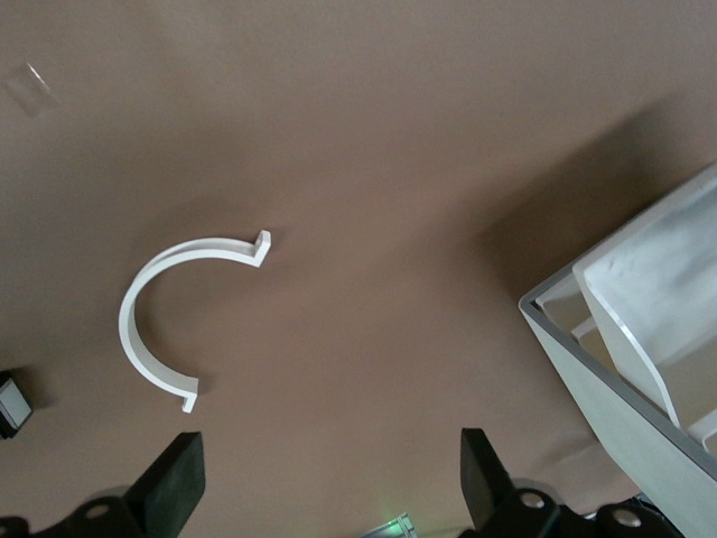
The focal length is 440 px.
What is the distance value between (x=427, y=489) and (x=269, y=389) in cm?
30.2

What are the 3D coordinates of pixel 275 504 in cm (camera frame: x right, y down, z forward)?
(-11.0, 29.3, 54.6)

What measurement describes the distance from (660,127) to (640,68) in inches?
2.80

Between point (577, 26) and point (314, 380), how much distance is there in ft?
1.39

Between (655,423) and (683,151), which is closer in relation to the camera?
(655,423)

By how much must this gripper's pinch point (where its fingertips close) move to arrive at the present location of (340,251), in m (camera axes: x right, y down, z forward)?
(-0.011, -0.083, 0.252)

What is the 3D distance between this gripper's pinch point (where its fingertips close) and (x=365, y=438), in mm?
398

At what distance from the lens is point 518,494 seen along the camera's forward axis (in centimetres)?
10.6

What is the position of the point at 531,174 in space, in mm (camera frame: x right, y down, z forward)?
(170, -100, 433)

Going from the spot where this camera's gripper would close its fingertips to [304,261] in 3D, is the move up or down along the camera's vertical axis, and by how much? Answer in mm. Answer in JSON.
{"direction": "up", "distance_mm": 74}

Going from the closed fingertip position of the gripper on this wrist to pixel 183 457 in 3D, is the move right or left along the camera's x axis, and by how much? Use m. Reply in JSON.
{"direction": "left", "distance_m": 0.045}

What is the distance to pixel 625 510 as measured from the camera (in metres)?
0.10

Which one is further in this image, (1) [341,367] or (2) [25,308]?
(1) [341,367]

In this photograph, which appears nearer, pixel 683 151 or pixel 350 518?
pixel 683 151

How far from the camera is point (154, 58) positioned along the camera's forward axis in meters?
0.31

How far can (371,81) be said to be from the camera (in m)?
0.36

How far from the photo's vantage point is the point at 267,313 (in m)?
0.43

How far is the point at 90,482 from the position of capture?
1.508 ft

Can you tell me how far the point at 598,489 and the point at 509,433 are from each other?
28.0 cm

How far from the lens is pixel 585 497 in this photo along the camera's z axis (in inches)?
29.06

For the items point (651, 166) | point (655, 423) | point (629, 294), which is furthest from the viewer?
point (651, 166)

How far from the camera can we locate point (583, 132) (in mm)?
427

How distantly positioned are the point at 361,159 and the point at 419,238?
0.10 m

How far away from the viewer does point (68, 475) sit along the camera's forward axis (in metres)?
0.45

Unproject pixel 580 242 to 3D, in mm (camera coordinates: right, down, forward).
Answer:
(247, -35, 488)

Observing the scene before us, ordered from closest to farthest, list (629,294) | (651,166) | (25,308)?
1. (25,308)
2. (629,294)
3. (651,166)

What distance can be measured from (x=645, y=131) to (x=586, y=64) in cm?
11.0
